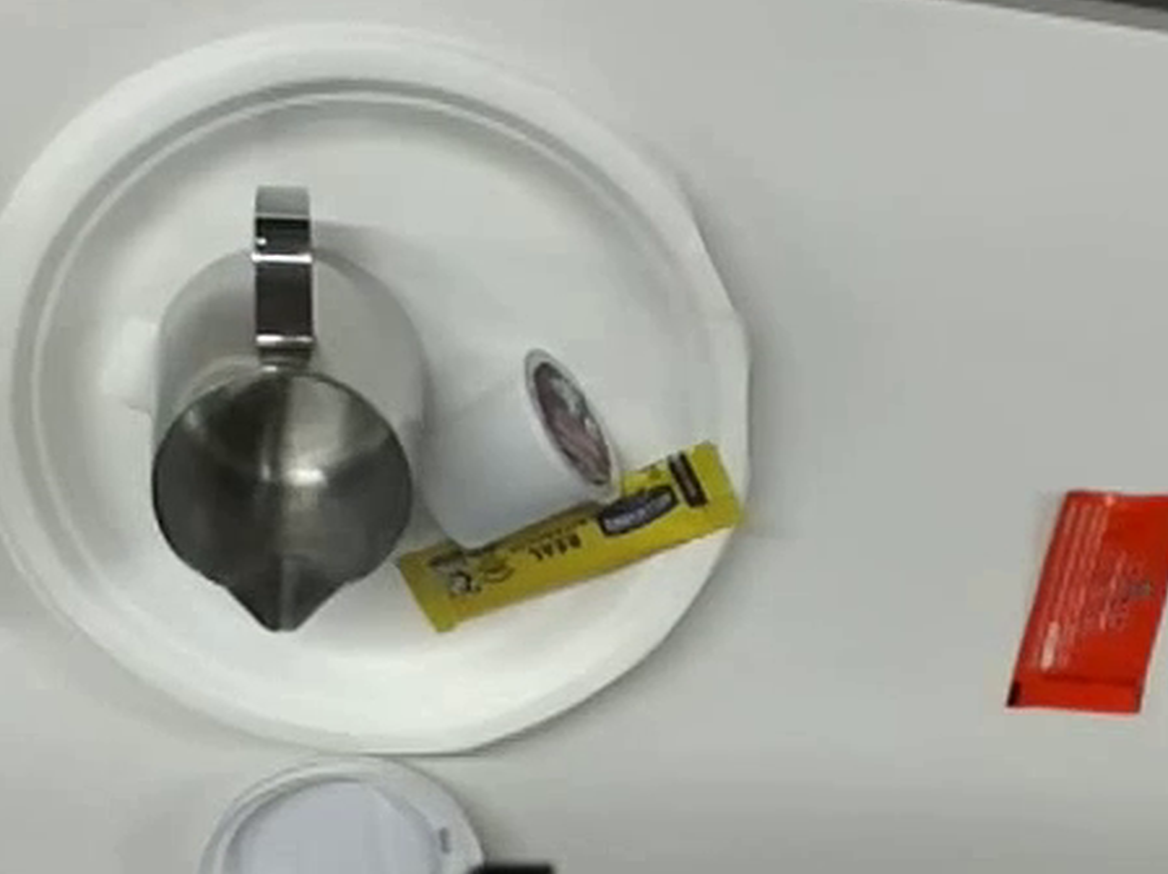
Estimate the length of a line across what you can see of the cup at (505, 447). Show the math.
True span ≈ 3.9 cm
Edge pixels: (477, 395), (543, 516)
Span in the image = √((543 − 477)² + (516 − 395)²) = 138 px
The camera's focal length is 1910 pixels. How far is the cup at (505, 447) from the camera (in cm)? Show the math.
Distance from the camera = focal length × true span ÷ span in the image = 1910 × 3.9 ÷ 138 = 54.0 cm
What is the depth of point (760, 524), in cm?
60.8
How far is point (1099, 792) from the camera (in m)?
0.685
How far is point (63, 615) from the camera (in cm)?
57.2
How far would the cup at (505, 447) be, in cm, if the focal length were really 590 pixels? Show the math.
Distance from the camera = focal length × true span ÷ span in the image = 590 × 3.9 ÷ 138 = 16.7 cm
